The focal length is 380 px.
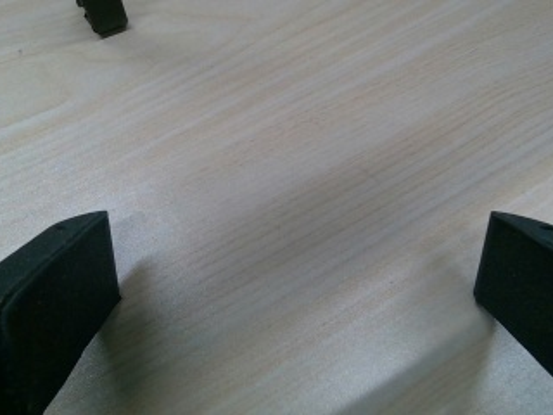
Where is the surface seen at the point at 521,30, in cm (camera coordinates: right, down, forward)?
(9.4, -6.8, 14.7)

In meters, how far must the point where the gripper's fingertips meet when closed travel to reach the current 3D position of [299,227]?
0.005

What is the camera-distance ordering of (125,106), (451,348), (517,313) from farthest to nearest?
(125,106) > (451,348) > (517,313)

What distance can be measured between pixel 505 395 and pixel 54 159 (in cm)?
14.1

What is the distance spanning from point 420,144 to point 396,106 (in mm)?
17

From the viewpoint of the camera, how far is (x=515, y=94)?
0.436ft

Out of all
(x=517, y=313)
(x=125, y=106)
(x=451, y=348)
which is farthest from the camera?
(x=125, y=106)

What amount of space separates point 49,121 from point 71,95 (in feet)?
0.040

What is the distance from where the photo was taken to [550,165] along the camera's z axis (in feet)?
0.396

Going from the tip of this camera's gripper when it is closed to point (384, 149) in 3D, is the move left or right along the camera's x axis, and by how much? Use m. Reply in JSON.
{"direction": "right", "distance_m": 0.029}

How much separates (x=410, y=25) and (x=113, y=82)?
11.4 centimetres

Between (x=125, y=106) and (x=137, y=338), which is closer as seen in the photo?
(x=137, y=338)

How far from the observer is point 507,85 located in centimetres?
13.4

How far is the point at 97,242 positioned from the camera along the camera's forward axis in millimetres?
77

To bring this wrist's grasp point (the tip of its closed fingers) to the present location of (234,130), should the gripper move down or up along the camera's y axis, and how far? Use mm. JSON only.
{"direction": "up", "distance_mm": 33}

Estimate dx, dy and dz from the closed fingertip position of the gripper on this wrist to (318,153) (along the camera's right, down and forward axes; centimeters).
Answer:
(0.8, -2.5, 0.6)

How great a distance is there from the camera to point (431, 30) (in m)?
0.146

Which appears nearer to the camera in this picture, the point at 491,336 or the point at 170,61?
the point at 491,336

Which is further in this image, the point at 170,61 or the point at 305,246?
the point at 170,61

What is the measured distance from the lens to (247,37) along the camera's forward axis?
0.141 m

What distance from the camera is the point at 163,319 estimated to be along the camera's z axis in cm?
9.7

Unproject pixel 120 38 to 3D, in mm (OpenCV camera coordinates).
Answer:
(-59, -64, 139)

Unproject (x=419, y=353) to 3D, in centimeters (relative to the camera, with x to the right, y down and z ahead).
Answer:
(3.6, 3.7, 9.5)

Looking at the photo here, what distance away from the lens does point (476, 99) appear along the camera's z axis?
0.432 feet

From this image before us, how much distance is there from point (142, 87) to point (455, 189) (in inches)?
4.27

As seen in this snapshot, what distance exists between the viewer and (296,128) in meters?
0.124
